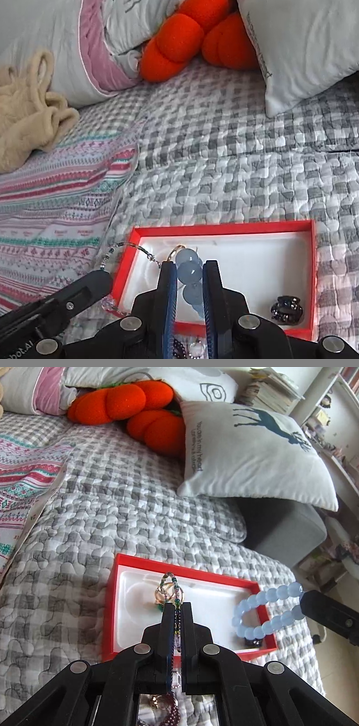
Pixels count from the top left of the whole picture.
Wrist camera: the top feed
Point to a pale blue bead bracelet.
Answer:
[190,271]

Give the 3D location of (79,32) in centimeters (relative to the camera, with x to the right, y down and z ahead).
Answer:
(-32.9, -48.8, 77.0)

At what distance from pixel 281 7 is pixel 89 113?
0.714 metres

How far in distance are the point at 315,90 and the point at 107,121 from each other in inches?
22.37

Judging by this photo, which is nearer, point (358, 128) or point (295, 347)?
point (295, 347)

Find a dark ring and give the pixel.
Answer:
(285, 309)

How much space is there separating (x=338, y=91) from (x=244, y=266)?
1.174 feet

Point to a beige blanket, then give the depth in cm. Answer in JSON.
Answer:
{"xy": [7, 121], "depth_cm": 87.2}

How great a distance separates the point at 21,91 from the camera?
812mm

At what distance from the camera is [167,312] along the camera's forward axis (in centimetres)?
8.3

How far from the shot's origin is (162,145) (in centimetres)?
50.7

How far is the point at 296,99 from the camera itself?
1.283 ft

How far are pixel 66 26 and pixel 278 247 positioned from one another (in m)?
0.963

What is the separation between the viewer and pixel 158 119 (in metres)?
0.577

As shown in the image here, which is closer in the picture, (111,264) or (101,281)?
(101,281)

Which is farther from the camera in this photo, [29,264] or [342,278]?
[29,264]

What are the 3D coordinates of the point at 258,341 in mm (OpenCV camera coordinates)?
(22, 45, 64)

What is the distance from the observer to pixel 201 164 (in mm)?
407

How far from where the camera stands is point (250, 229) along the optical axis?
0.761 feet

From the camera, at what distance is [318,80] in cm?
34.0
